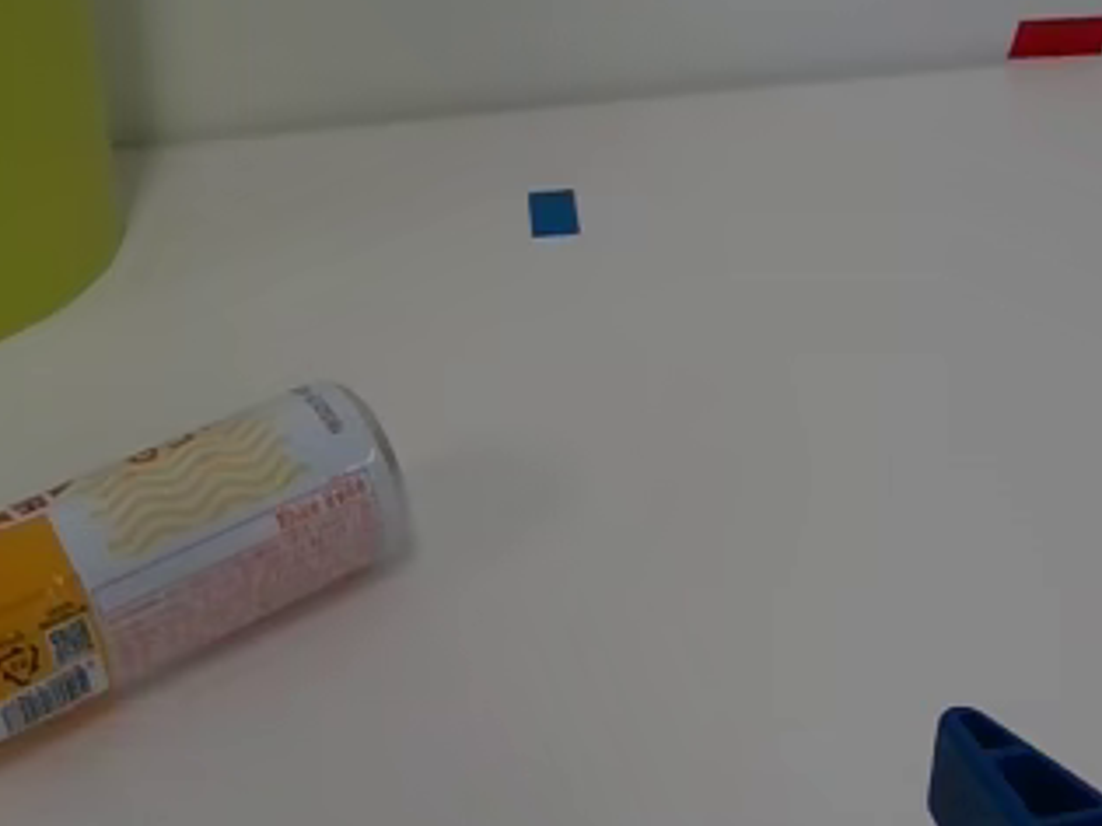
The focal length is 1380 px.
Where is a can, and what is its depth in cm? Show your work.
Pixel: (141, 565)
Edges: (98, 473), (185, 660)
Size in the image = √((185 − 98)² + (660 − 473)²) = 206 px
Physical size ≈ 5.2 cm
Depth = focal length × physical size / size in the image = 1380 × 5.2 / 206 = 34.8 cm
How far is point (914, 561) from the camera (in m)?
0.373
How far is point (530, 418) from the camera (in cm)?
44.2
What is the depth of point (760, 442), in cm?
42.1
